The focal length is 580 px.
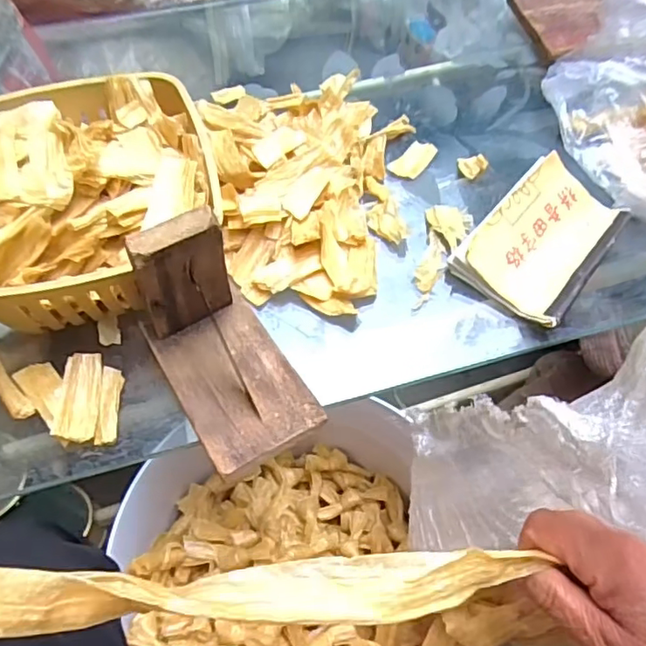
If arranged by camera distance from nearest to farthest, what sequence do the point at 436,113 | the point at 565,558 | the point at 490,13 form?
the point at 565,558
the point at 436,113
the point at 490,13

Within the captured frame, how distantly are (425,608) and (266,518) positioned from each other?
27.3cm

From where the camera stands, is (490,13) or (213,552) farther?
(490,13)

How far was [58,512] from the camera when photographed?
61.6 cm

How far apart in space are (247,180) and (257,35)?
0.77 meters

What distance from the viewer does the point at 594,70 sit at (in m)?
0.52

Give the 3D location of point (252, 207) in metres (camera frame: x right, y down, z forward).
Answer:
(-0.055, -0.090, 0.456)

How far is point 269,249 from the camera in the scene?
0.46 meters

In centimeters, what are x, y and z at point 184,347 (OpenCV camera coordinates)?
(-9.7, 1.7, 40.9)

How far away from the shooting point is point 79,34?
929 mm

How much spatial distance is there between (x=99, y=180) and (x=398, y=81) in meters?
0.33

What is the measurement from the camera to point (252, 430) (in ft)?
1.24

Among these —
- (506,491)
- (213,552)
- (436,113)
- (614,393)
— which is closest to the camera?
(506,491)

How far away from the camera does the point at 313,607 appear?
238 mm

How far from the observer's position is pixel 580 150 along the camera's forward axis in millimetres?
530

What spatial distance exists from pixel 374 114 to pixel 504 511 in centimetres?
37.2

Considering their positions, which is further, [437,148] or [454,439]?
[437,148]

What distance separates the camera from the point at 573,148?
524 mm

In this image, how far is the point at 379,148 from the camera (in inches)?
20.44

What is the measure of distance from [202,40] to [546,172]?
0.79m

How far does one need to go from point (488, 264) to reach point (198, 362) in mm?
230

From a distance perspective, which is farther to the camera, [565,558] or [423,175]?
[423,175]

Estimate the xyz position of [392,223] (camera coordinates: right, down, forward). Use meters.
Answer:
(0.057, -0.083, 0.483)
